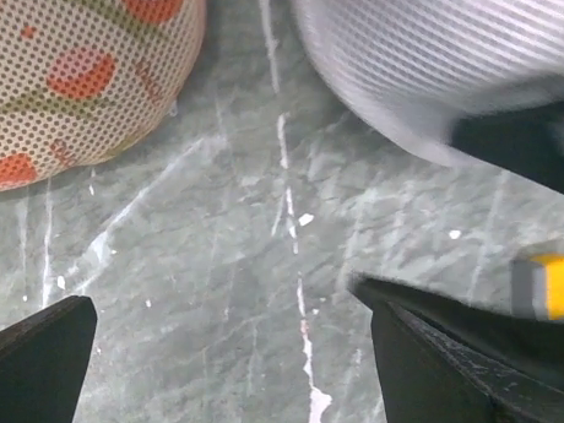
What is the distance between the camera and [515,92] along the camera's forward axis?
0.758 ft

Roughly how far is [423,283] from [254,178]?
142mm

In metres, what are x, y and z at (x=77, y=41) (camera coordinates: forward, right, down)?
(0.227, -0.088, -0.073)

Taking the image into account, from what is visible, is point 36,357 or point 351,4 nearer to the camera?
point 36,357

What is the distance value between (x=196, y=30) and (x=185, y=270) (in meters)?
0.13

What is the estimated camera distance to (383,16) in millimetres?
227

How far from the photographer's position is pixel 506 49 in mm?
217

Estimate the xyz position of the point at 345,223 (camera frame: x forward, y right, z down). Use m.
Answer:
(0.333, 0.039, 0.008)

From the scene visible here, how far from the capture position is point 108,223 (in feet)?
0.92

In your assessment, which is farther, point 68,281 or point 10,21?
point 68,281

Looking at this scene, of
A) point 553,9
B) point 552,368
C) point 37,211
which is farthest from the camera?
point 37,211

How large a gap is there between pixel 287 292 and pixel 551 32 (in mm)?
193

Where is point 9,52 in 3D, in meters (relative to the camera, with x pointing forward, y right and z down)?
(0.221, -0.116, -0.067)

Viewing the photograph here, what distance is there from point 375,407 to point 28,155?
10.81 inches

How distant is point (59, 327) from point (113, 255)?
0.561ft

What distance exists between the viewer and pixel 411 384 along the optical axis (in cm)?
11.2

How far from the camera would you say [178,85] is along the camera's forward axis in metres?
0.26

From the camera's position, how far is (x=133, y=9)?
9.06 inches

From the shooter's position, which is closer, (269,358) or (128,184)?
(128,184)

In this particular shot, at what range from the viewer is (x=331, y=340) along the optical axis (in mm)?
342

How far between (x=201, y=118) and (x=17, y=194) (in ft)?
0.34

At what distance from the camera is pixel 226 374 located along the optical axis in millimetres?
319

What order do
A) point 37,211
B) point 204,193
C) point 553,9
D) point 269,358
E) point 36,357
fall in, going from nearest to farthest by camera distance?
point 36,357 → point 553,9 → point 37,211 → point 204,193 → point 269,358
